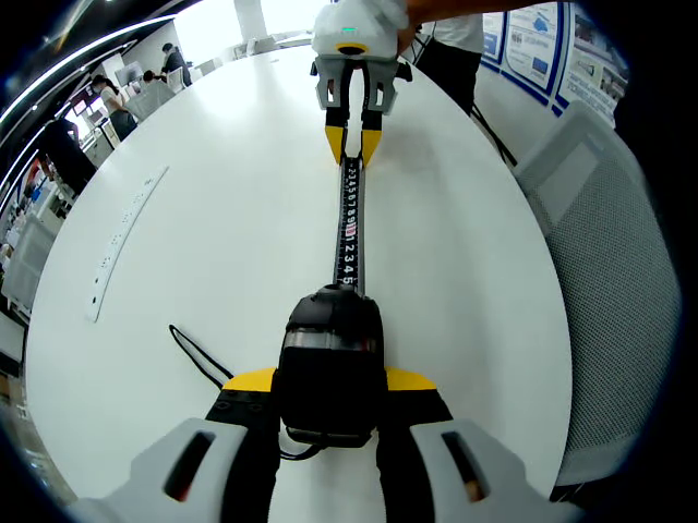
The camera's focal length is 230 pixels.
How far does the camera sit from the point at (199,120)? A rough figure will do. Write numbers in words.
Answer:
forty-one centimetres
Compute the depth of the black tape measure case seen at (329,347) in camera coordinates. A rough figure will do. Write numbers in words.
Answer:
eight centimetres
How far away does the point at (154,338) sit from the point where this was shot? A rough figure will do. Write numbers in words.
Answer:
seventeen centimetres
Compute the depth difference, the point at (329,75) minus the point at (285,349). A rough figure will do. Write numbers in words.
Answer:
ten centimetres
